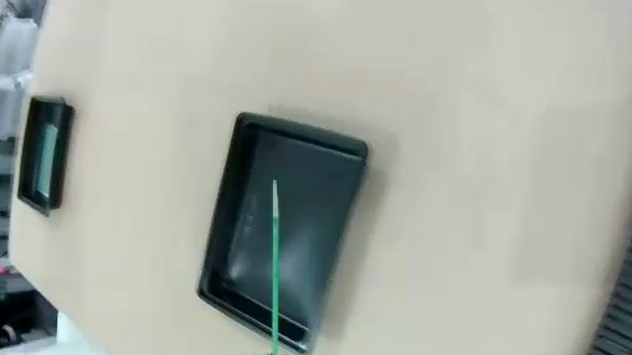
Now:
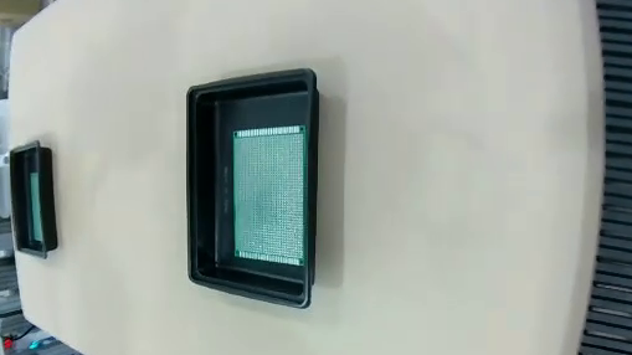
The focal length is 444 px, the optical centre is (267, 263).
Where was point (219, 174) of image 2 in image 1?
[248, 201]
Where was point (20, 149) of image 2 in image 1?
[42, 99]
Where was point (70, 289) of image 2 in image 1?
[65, 252]
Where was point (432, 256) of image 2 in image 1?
[430, 342]
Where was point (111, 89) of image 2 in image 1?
[153, 73]
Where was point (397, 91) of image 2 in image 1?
[444, 186]
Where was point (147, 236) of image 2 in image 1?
[159, 231]
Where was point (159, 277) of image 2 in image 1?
[163, 273]
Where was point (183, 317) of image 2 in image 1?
[178, 317]
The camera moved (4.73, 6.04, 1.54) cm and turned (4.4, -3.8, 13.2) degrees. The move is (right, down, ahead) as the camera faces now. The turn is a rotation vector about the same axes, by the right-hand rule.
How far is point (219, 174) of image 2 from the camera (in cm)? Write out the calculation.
In image 1: (248, 201)
Lens distortion: small
With the camera's turn undone = (248, 201) rotated by (-4.4, 3.8, -13.2) degrees = (268, 238)
Disparity in y = 238 - 174 = 64 px
Pixels from centre = 238 - 263 = -25 px
Depth = (focal length × move down - pixels from centre × move ahead) / disparity = (444 × 6.04 - (-25) × 1.54) / 64 = (2681.76 - (-38.5)) / 64 = 2720.26 / 64 = 42.5 cm
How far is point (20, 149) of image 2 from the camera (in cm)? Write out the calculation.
In image 1: (42, 99)
Lens distortion: too large to triangulate
Depth by eye ≈ 65.4 cm
